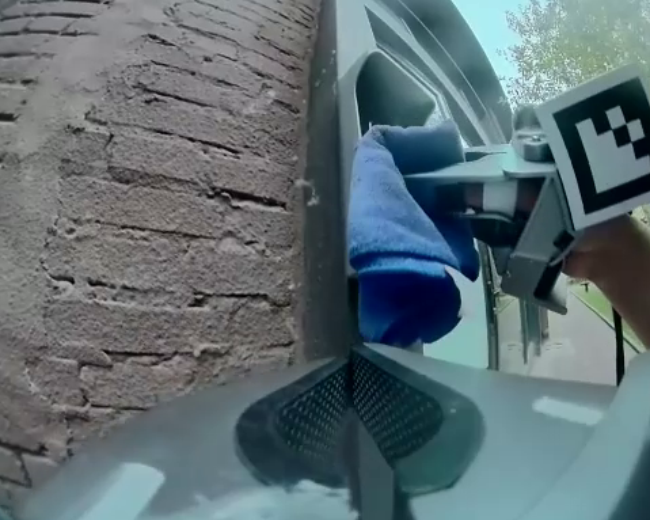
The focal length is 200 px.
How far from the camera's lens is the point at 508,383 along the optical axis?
5.2 centimetres

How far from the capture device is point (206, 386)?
0.665ft

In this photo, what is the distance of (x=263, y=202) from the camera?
0.279 m

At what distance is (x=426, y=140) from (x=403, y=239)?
0.267 ft

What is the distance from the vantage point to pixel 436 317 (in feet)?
0.356

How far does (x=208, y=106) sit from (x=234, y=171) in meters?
0.119

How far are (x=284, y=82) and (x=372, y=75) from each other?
0.236m

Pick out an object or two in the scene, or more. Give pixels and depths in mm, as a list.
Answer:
- grey pillar (326, 174): 228 mm

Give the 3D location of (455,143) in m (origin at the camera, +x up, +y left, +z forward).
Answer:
(0.083, -0.091, 0.114)

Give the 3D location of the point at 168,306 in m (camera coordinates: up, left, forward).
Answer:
(-0.052, 0.171, 0.198)

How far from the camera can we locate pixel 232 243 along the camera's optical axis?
0.248 metres

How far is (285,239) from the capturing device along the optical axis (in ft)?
0.946

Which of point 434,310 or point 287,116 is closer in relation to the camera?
point 434,310

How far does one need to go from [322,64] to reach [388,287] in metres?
0.419

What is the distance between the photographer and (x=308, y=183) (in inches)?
10.14

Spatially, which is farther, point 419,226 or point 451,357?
point 451,357

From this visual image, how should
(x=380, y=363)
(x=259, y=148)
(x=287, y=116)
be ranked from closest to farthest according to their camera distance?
(x=380, y=363) → (x=259, y=148) → (x=287, y=116)

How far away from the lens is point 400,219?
0.342ft
